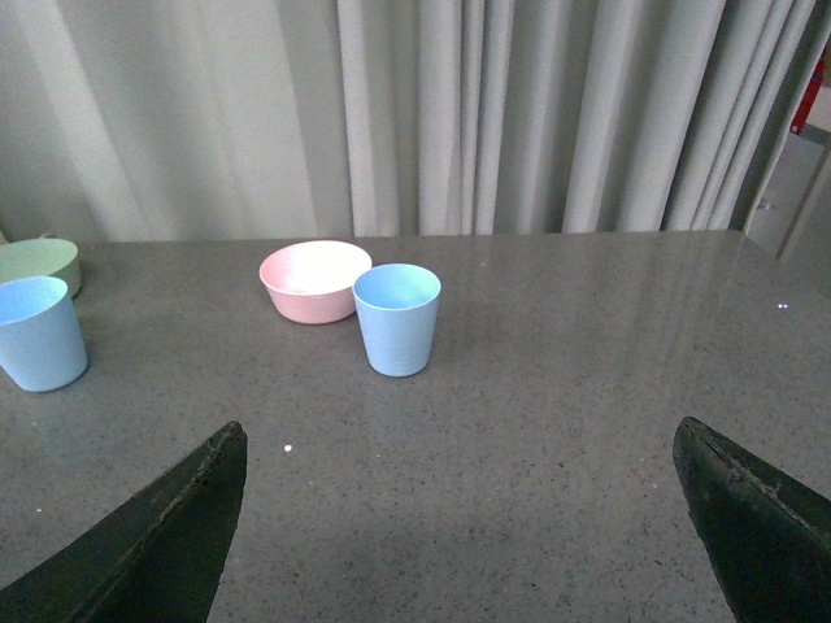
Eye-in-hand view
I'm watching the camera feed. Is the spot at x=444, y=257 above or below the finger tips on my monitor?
Above
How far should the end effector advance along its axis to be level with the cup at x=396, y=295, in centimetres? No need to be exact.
36 cm
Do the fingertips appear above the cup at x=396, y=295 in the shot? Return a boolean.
False
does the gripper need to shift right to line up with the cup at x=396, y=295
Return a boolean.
False
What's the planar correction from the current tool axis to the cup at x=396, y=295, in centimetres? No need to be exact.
Left: 3 cm; down: 16 cm
